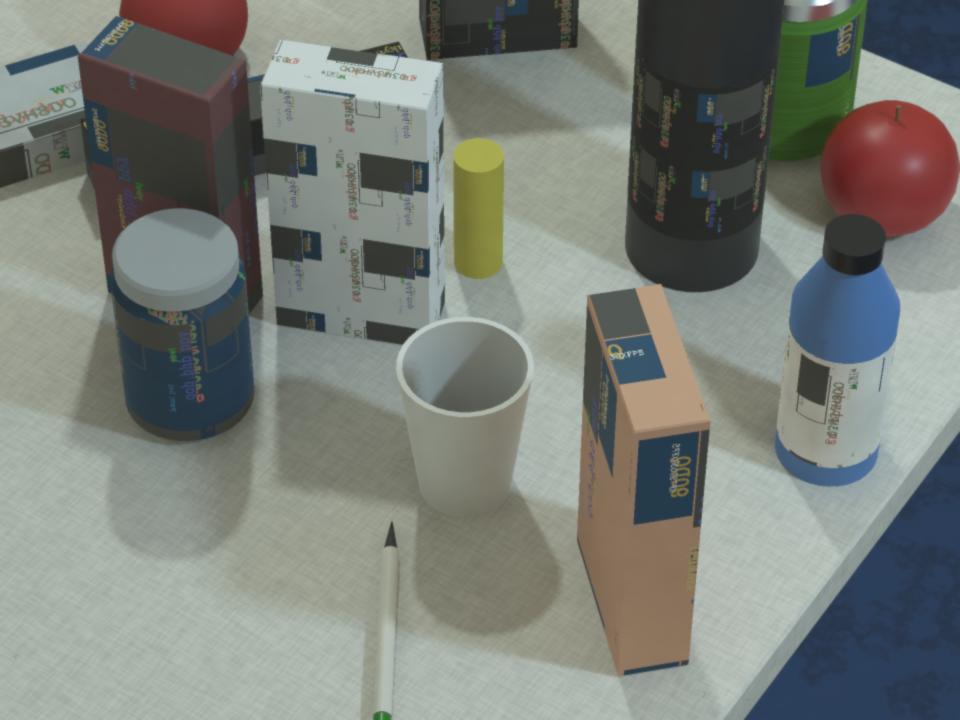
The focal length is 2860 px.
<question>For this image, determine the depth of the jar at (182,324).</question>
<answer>1.4 m.</answer>
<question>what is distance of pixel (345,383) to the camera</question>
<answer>1.5 m.</answer>
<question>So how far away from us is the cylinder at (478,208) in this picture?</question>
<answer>1.6 m.</answer>
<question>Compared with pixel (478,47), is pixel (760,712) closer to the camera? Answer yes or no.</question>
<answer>No.</answer>
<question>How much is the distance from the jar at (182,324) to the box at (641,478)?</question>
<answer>0.3 m.</answer>
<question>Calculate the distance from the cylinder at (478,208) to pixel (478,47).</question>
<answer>0.2 m.</answer>
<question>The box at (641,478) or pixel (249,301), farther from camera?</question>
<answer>Pixel (249,301).</answer>
